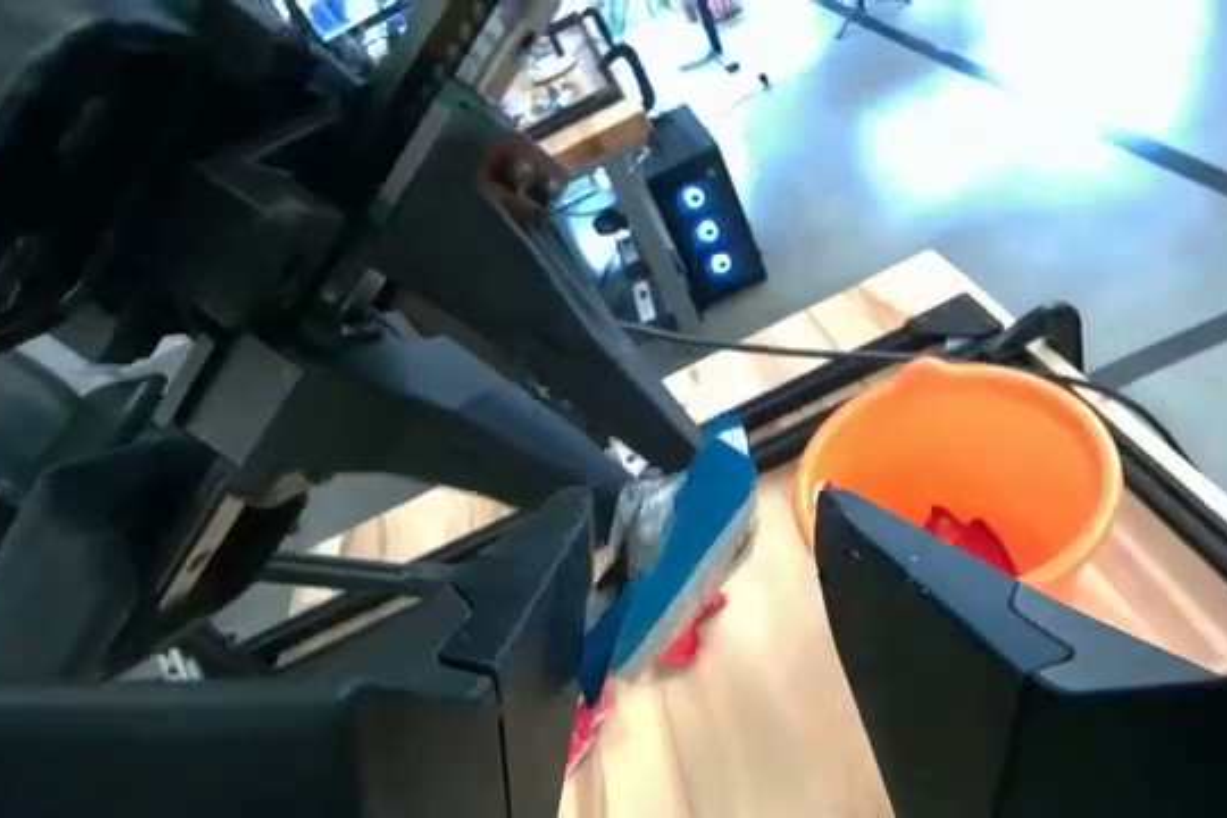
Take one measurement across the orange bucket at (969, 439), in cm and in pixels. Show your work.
True size ~ 16.3 cm
Opposite edges: (817, 435), (1116, 503)
Apparent size = sqrt((1116 - 817)**2 + (503 - 435)**2) = 307 px
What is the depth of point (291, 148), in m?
0.12
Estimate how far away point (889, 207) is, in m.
2.43
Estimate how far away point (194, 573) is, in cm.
15.0
